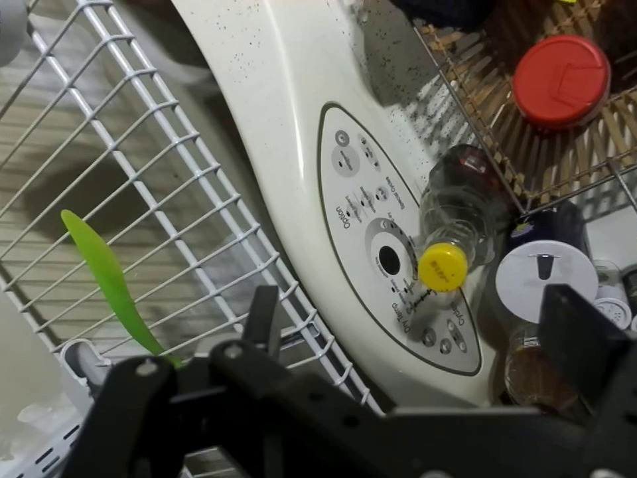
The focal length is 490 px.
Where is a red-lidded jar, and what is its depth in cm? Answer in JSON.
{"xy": [561, 80], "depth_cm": 37.0}
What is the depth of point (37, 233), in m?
0.562
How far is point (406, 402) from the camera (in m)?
0.574
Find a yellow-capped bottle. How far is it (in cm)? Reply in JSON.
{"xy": [464, 201], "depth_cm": 42.1}
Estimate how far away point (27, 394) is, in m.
0.484
